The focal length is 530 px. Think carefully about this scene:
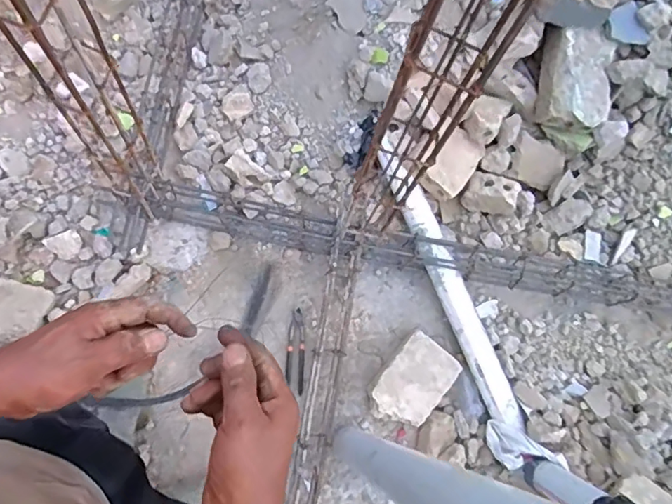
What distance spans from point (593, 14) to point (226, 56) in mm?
978

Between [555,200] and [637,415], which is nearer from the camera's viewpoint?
[637,415]

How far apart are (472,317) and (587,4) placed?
2.616ft

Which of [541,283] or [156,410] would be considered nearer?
[156,410]

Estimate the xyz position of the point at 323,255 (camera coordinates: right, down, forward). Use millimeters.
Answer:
(-34, 10, 1415)

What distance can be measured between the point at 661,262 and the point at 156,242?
1368 mm

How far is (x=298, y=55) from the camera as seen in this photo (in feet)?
4.794

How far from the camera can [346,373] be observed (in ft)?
4.491

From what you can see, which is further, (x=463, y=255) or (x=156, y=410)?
(x=463, y=255)

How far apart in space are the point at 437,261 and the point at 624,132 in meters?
0.581

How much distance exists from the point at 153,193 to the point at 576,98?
1.085 meters

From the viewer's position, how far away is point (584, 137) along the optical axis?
4.459ft

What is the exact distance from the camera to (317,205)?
147.4 centimetres

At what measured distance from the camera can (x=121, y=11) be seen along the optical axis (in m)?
1.485

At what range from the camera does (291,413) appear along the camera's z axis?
409 millimetres

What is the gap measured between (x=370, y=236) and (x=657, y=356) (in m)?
0.838

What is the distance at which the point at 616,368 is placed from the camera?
1385 millimetres

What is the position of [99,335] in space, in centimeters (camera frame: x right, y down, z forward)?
(-18.3, 6.4, 40.7)

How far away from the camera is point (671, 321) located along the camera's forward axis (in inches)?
57.23

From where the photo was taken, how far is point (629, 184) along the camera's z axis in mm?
1419

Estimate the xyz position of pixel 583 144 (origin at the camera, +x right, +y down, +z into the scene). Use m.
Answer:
(0.646, -0.280, 1.373)
